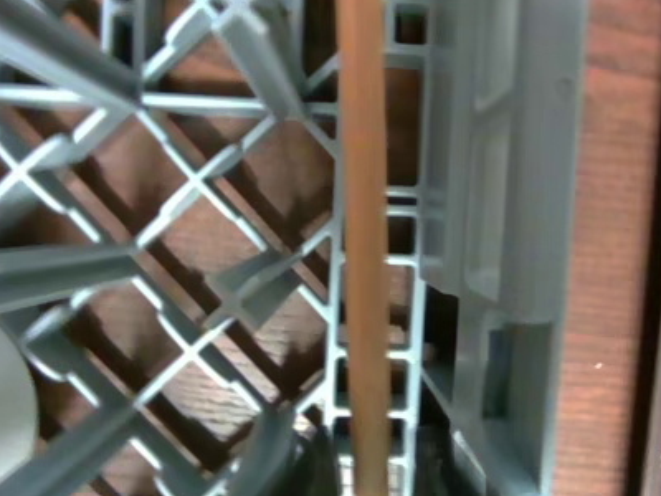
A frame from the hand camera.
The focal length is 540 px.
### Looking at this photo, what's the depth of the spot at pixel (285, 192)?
~18.6 centimeters

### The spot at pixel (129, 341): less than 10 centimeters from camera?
no

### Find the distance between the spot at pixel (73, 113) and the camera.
~18.6 centimeters

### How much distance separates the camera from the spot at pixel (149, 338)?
~19.1 centimeters

